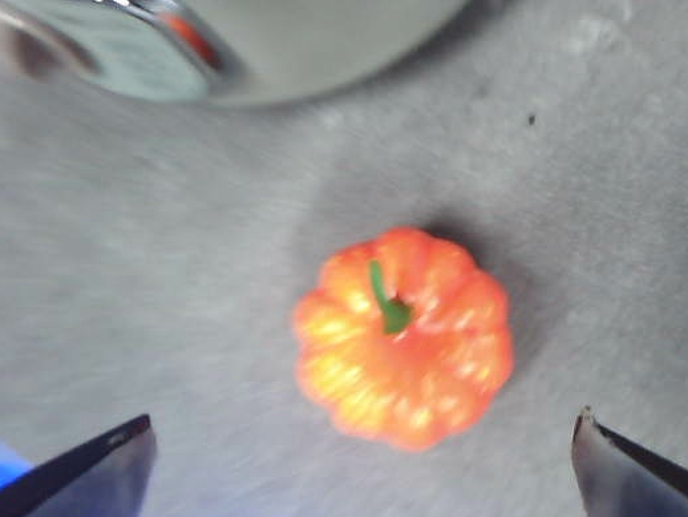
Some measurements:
Q1. Please work out how wide the toy pumpkin @ [403, 338] is. [mm] Reply in plain English.
A1. Measured across, the toy pumpkin @ [403, 338] comes to 81 millimetres.

Q2. Camera distance of the toy pumpkin @ [403, 338] in mm? Reply in plain English.
A2. From the viewpoint of this photo, the toy pumpkin @ [403, 338] is 217 millimetres away.

